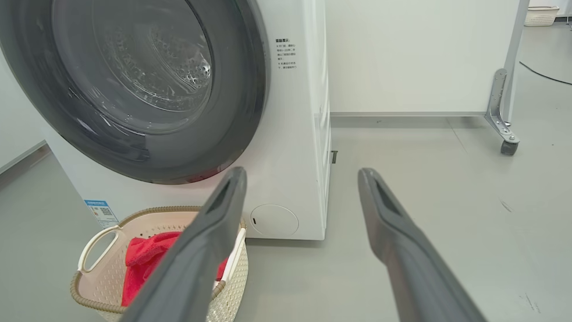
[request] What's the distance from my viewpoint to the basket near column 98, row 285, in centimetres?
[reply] 49.2 centimetres.
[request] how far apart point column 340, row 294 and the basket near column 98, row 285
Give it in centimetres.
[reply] 42.5 centimetres.
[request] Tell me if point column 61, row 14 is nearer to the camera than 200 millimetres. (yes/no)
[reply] No.
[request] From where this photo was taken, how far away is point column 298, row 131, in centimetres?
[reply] 46.3 centimetres.
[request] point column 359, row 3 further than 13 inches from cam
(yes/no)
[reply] Yes.
